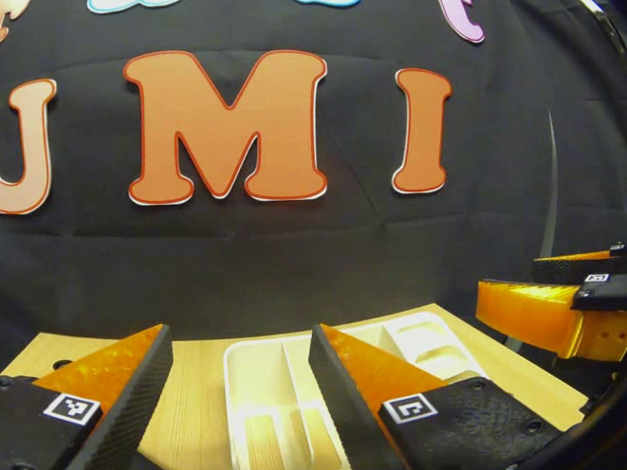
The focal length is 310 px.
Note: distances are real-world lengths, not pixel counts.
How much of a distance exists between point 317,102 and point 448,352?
495 millimetres

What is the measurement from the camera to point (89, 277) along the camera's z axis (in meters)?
0.47

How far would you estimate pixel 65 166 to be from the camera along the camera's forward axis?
1.240 ft

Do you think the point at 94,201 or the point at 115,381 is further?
the point at 94,201

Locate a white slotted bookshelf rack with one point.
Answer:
(284, 408)

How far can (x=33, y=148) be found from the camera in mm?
342

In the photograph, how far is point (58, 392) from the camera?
0.06 metres

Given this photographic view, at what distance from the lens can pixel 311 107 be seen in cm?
46.4

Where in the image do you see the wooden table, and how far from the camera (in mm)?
(198,422), 390 mm

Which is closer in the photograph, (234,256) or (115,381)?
(115,381)

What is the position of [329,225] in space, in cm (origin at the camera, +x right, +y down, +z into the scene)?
(3.1, -2.1, 56.8)

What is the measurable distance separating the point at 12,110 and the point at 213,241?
0.50 metres

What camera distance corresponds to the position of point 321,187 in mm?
524

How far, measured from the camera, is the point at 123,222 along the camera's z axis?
45.1 centimetres

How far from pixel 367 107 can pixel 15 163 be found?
2.205 ft

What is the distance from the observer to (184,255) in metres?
0.51

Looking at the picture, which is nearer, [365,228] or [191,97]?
[191,97]

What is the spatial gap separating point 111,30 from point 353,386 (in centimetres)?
60.2

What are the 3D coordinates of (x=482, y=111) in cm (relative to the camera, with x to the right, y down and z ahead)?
(39.5, -28.5, 54.5)
